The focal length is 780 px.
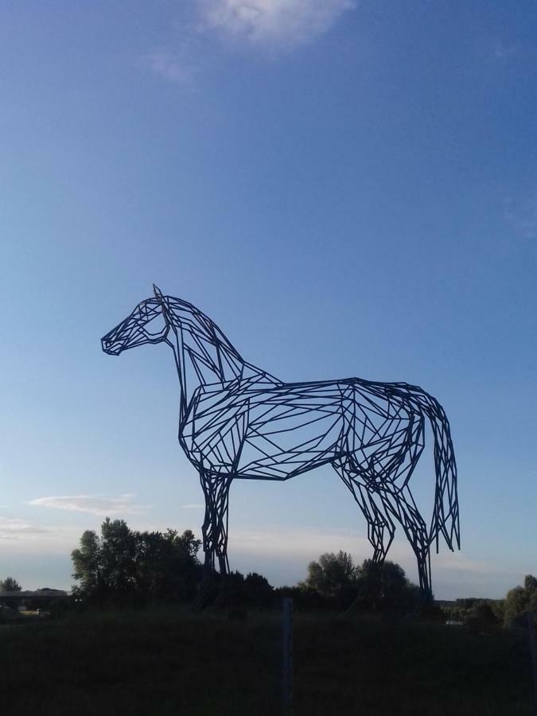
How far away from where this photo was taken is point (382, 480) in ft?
38.6

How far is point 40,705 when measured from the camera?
692 centimetres

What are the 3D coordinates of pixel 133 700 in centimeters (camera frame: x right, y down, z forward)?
(-124, 314, 717)

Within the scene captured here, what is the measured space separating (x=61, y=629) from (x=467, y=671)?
4903mm

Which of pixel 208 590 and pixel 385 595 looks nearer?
pixel 208 590

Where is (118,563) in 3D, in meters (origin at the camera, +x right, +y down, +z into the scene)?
(-4.06, 5.56, 21.12)

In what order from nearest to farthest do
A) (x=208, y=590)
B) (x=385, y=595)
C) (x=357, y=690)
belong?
(x=357, y=690)
(x=208, y=590)
(x=385, y=595)

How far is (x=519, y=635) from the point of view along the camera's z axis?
954 centimetres

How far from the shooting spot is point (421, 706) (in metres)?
7.48

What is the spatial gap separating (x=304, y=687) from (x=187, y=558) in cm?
1470

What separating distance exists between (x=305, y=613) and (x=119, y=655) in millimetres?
3950

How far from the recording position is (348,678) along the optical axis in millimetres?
8391

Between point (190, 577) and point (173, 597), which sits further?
point (190, 577)

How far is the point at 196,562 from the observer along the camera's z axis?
22203 mm

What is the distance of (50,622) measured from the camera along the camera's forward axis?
34.4 ft

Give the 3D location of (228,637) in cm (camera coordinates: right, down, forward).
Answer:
(-48, 338, 944)

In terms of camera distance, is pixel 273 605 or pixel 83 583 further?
pixel 83 583

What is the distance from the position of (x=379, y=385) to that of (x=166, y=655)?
519 centimetres

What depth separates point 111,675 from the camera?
26.3 ft

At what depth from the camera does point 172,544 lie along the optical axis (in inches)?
923

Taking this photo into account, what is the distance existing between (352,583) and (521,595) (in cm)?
1755

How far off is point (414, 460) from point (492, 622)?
8.30 feet

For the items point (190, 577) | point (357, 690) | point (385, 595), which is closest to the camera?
point (357, 690)
